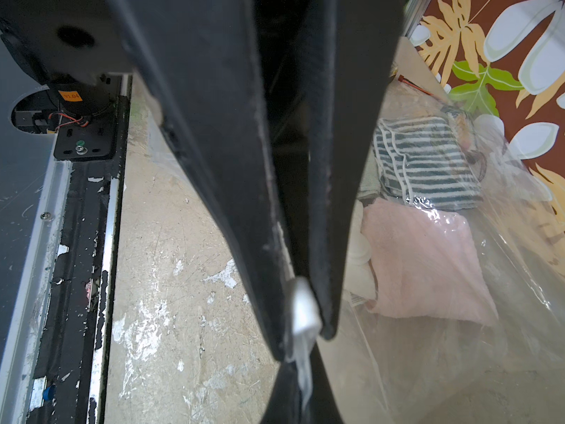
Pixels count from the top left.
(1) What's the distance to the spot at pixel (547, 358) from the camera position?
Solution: 31.9cm
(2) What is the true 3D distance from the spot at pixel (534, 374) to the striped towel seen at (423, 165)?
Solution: 32.3cm
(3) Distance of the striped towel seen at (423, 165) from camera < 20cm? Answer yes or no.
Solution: no
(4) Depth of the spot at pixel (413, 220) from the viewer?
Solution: 35.9cm
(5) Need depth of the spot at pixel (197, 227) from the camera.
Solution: 35.0cm
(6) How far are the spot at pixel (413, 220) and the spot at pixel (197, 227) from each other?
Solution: 32.7cm
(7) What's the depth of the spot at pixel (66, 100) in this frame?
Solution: 36.6cm
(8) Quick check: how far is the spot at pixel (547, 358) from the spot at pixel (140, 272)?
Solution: 58.2cm
